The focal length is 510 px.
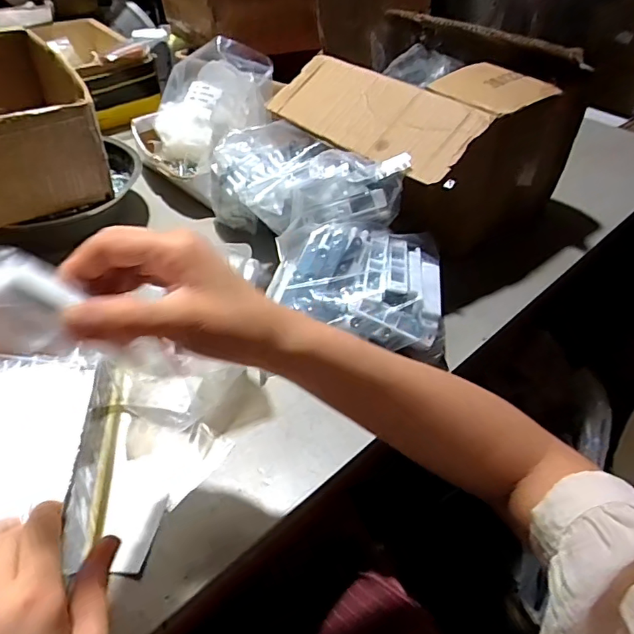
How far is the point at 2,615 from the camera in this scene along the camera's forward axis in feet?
0.833

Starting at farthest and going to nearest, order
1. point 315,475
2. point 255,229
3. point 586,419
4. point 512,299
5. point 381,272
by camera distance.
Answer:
1. point 586,419
2. point 255,229
3. point 512,299
4. point 381,272
5. point 315,475

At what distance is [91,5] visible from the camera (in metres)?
1.045

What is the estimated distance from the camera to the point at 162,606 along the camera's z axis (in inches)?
14.31

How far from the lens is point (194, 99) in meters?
0.761

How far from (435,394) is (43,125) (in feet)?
1.571

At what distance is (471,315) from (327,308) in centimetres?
18.1

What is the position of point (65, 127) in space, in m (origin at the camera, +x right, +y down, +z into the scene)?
(-0.268, -0.202, 0.544)

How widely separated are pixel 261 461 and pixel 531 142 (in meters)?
0.488

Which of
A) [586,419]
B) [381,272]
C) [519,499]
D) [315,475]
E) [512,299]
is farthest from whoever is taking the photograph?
[586,419]

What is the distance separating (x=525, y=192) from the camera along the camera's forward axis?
671mm

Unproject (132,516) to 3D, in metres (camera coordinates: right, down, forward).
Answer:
(-0.147, 0.159, 0.407)

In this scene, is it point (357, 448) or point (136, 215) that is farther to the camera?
point (136, 215)

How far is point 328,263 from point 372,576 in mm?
314

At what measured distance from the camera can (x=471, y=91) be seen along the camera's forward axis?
0.577 metres

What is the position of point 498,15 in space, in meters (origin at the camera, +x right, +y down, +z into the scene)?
(0.613, -1.019, 1.723)

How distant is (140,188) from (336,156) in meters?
0.357

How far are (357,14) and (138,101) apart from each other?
43.7 centimetres

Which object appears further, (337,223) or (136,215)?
(136,215)

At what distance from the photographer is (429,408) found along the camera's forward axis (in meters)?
0.354

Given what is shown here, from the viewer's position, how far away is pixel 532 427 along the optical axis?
0.388 meters

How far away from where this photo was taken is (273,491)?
432mm

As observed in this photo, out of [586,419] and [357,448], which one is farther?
[586,419]
